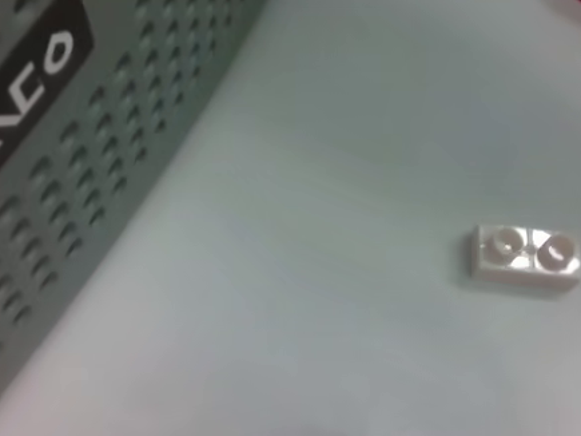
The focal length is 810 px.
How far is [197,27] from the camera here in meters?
0.215

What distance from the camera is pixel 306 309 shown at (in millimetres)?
245

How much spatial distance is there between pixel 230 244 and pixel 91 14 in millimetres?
108

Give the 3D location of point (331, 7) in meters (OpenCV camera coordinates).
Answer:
(0.015, -0.077, 0.296)

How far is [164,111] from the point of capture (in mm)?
220

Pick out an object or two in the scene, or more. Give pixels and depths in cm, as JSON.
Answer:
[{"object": "bin wall", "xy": [28, 150], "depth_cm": 15.9}]

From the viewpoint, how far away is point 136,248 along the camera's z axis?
249 millimetres

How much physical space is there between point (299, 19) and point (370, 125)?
0.049 metres

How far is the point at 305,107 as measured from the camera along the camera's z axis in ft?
0.905

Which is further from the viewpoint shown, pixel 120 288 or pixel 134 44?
pixel 120 288

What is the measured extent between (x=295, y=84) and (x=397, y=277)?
0.077m

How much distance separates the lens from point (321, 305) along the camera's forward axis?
9.68 inches

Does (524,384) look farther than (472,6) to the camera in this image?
No

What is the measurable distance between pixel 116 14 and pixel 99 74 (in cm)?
1.3

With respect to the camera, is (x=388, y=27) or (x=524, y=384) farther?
(x=388, y=27)

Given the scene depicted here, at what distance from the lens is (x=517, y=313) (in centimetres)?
25.0

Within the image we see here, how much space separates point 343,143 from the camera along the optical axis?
271 mm

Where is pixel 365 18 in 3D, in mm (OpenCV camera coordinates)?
(27, -73, 295)
